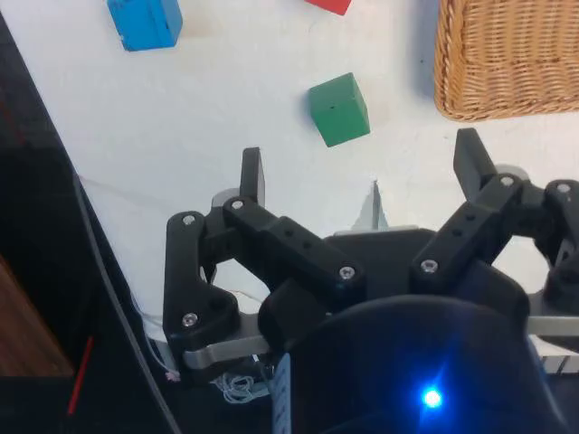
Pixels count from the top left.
Looking from the camera, should the label 'the green cube at pixel x=338, y=110 is on the right of the blue cube at pixel x=147, y=24' be rejected? Answer in JSON. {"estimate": "no"}
If y coordinates were measured upward from the bottom edge of the photo, which of the green cube at pixel x=338, y=110 or the blue cube at pixel x=147, y=24 would have the smaller y? Answer in JSON. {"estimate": "the green cube"}
One person says the green cube at pixel x=338, y=110 is left of the blue cube at pixel x=147, y=24 in the camera view; another says right. Which word did the correct person use: left or right? Answer in JSON. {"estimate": "right"}
